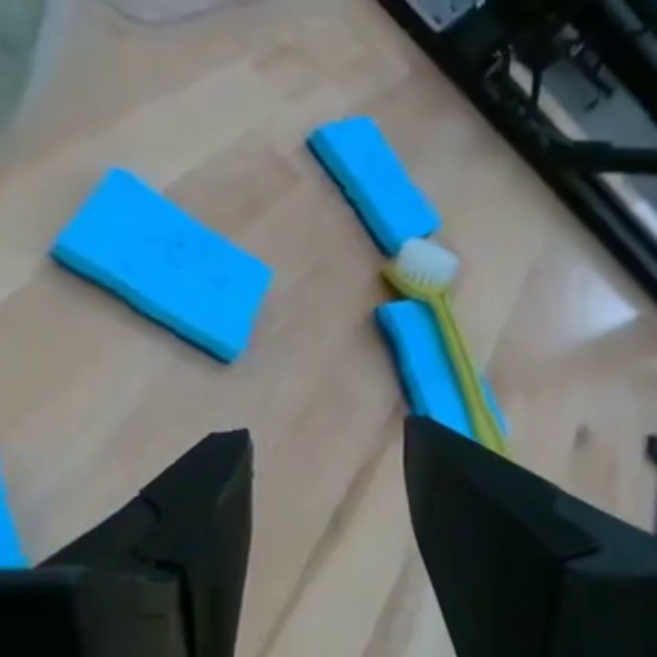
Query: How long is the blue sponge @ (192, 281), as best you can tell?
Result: 0.103 meters
